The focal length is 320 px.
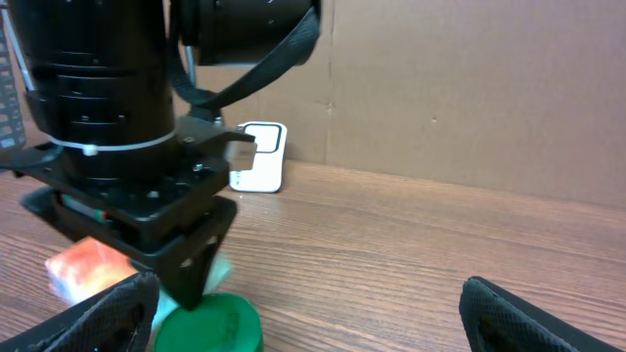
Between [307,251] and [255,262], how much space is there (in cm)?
6.6

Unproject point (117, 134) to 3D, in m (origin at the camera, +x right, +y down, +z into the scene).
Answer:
(-0.085, -0.018, 0.140)

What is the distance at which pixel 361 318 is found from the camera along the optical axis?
31.2 centimetres

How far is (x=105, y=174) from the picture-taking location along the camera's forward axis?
5.82 inches

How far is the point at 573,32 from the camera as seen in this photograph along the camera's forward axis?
0.45m

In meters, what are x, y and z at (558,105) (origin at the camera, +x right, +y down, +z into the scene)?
(0.390, -0.110, 0.494)

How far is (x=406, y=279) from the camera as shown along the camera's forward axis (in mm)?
363

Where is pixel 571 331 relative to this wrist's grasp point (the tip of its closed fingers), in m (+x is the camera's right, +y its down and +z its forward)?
(0.051, -0.004, -0.033)

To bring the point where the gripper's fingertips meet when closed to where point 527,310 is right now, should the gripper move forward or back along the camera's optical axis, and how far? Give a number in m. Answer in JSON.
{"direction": "back", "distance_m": 0.025}

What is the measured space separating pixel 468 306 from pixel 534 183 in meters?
0.58

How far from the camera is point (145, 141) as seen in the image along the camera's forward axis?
0.489 feet

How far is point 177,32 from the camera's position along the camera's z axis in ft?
0.47

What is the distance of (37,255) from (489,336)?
0.48 meters

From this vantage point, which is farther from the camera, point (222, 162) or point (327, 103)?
point (327, 103)

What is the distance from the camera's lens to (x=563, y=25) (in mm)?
455

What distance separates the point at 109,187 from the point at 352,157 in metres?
0.52

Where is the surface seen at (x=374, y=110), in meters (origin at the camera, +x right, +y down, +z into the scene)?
(0.118, -0.119, 0.585)

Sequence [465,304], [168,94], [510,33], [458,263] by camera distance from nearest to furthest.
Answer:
[465,304]
[168,94]
[458,263]
[510,33]

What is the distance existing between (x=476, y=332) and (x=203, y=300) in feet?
0.61

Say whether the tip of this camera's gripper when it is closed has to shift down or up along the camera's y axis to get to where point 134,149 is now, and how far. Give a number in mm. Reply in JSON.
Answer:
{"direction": "up", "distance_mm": 47}

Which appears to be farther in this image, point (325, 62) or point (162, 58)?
point (325, 62)

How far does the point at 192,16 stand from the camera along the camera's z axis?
135 mm

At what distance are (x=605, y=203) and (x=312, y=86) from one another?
0.54 m

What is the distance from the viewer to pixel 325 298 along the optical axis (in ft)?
1.09

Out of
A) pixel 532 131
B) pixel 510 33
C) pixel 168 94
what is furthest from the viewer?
pixel 532 131

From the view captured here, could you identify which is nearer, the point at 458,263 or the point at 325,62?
the point at 458,263

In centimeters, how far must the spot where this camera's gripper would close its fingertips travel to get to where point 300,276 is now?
27.9
